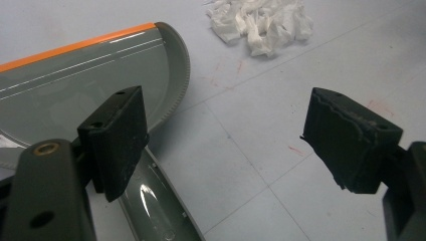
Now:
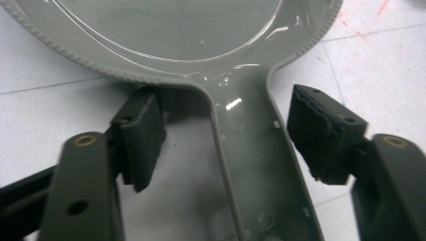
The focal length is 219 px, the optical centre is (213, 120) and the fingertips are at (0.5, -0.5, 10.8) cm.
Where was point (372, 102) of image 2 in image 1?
[250, 129]
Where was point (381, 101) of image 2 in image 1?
[256, 126]
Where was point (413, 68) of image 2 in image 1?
[272, 97]
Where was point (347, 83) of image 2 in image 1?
[228, 122]
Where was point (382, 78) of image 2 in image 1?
[252, 111]
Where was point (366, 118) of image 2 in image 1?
[249, 141]
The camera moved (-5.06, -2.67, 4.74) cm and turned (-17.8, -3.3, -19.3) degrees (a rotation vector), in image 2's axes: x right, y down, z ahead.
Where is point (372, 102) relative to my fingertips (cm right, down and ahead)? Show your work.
In image 1: (250, 129)
Lens distortion: small
Without the rotation = (250, 129) rotated by (17.8, 3.3, 19.3) degrees = (271, 75)
Shift in x = 271 − 372 = -101 px
Pixels from centre = 271 − 213 = 58 px
Depth = (focal length × move right − pixels from centre × move ahead) ÷ shift = (219 × (-5.06) − 58 × 4.74) ÷ (-101) = (-1108.14 − 274.92) ÷ (-101) = -1383.06 ÷ (-101) = 13.7 cm
Right of the camera ≈ 10.1 cm
Down from the camera ≈ -1.1 cm
From the fingertips = (right, down, depth) − fingertips = (10.1, -1.1, 13.7) − (0.5, -0.5, 10.8) = (9.6, -0.6, 2.9) cm
If I closed now, would that point be between the fingertips? no
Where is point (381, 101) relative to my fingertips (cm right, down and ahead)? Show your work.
In image 1: (256, 126)
Lens distortion: small
Without the rotation = (256, 126) rotated by (17.8, 3.3, 19.3) degrees = (278, 74)
Shift in x = 278 − 381 = -103 px
Pixels from centre = 278 − 213 = 65 px
Depth = (focal length × move right − pixels from centre × move ahead) ÷ shift = (219 × (-5.06) − 65 × 4.74) ÷ (-103) = (-1108.14 − 308.1) ÷ (-103) = -1416.24 ÷ (-103) = 13.7 cm
Right of the camera = (x − centre x) × depth ÷ focal length = (381 − 213) × 13.7 ÷ 219 = 10.5 cm
Down from the camera = (y − centre y) × depth ÷ focal length = (101 − 120) × 13.7 ÷ 219 = -1.2 cm
From the fingertips = (right, down, depth) − fingertips = (10.5, -1.2, 13.7) − (0.5, -0.5, 10.8) = (10.0, -0.7, 2.9) cm
If I closed now, would that point be between the fingertips? no
